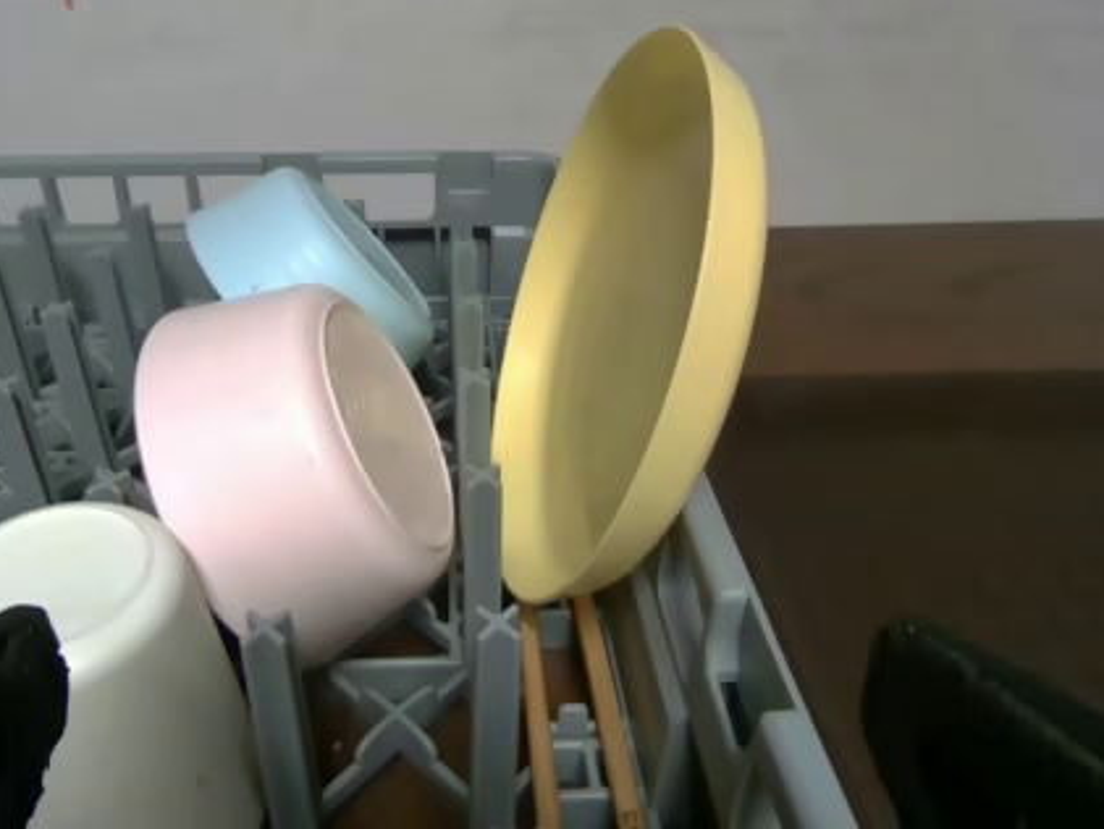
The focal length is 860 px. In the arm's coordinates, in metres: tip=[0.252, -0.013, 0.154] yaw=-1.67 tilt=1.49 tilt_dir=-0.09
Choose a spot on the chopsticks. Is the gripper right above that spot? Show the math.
Chopsticks: pixel (541, 730)
Going straight down, the gripper lands: below the image
Gap right in the image ≈ 0.027 m
Gap up in the image ≈ 0.097 m
Image right, in the arm's axes = (cos(yaw), sin(yaw)) = (cos(-1.67), sin(-1.67)) = (-0.099, -0.995)
Image up, in the arm's axes = (-sin(yaw), cos(yaw)) = (0.995, -0.099)
Move = gap right · image right + gap up · image up = 0.027 · (-0.099, -0.995) + 0.097 · (0.995, -0.099) = (0.094, -0.036) m
Target = tip + move = (0.252, -0.013) + (0.094, -0.036) = (0.346, -0.049) m
Distance to move = √(0.094² + (-0.036)²) = 0.101 m
Lined up (within 0.02 m)? 0.101 ≥ 0.02, so no
